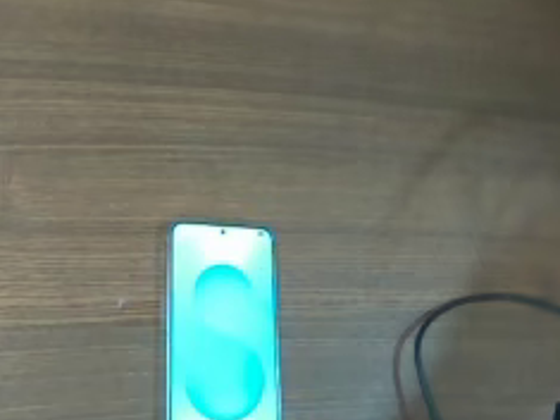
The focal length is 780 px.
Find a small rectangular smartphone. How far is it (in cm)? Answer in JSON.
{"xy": [222, 275], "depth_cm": 48.6}
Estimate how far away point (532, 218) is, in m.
0.592
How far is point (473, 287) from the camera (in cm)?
55.4
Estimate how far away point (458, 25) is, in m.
0.628
